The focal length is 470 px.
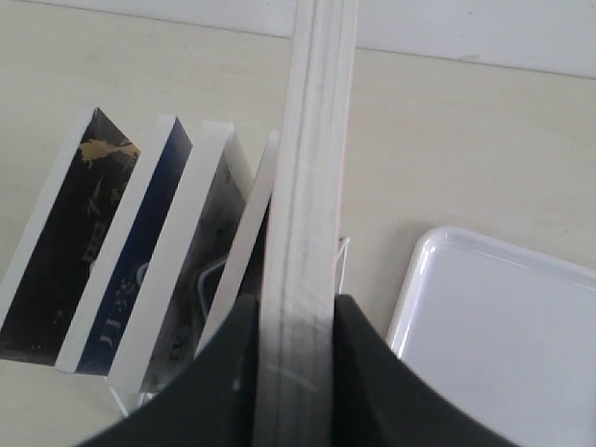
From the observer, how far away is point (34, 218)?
25.4cm

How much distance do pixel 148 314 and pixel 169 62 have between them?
0.425 metres

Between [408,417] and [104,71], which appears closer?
[408,417]

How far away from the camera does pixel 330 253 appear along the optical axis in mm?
97

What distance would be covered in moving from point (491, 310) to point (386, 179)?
6.09 inches

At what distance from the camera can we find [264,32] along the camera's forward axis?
0.566 metres

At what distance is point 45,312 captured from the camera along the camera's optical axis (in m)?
0.262

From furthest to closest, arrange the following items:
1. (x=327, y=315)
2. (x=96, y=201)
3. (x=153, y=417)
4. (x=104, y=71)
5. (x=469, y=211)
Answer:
(x=104, y=71)
(x=469, y=211)
(x=96, y=201)
(x=327, y=315)
(x=153, y=417)

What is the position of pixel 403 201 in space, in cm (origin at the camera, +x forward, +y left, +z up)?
(46.6, -10.3, 2.2)

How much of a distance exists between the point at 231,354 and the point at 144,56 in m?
0.574

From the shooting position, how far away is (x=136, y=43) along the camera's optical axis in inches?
23.13

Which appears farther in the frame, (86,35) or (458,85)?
(86,35)

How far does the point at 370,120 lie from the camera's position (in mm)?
504

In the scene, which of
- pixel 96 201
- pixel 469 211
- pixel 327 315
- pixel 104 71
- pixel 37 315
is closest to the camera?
pixel 327 315

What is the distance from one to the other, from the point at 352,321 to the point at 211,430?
3.8 cm

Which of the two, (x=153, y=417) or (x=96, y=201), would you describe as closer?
(x=153, y=417)

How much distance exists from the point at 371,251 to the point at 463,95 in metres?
0.201

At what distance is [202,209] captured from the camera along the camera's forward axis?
246 mm

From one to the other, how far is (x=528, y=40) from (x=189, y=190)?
0.392m

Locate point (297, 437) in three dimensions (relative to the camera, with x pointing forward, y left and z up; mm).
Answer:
(89, 0, -39)

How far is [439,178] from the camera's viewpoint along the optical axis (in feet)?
1.543

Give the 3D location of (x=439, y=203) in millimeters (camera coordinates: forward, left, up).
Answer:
(460, -137, 20)

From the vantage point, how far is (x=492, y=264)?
1.408 ft
